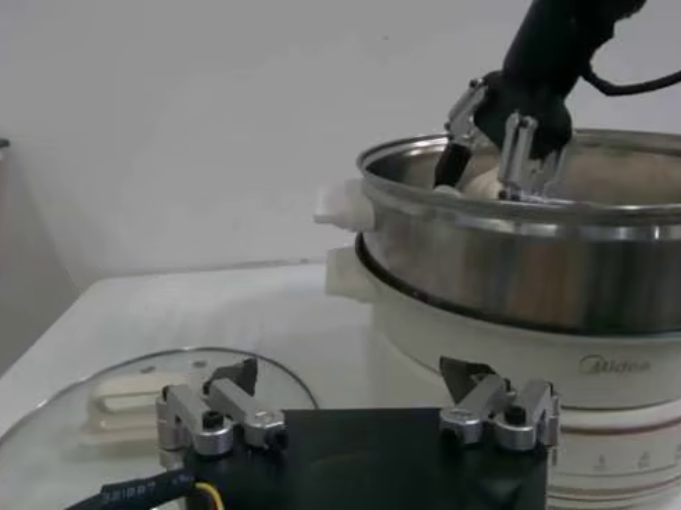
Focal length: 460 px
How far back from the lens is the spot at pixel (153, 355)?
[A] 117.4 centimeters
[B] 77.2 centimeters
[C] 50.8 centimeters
C
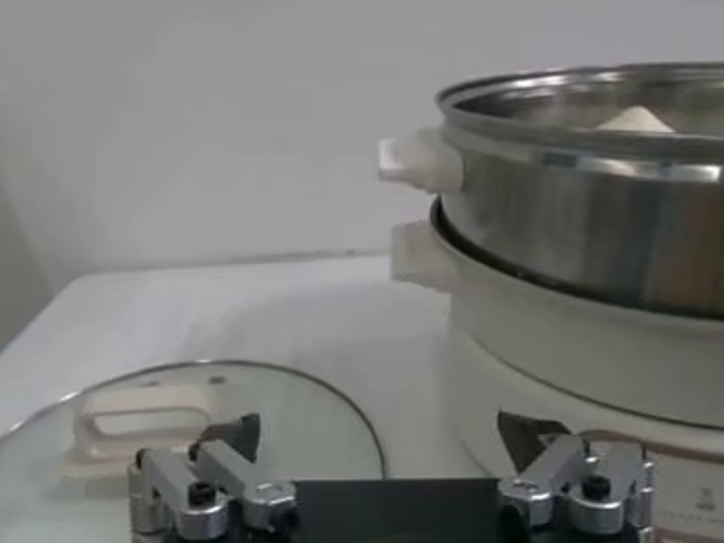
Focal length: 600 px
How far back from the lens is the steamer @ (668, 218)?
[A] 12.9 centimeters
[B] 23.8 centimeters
B
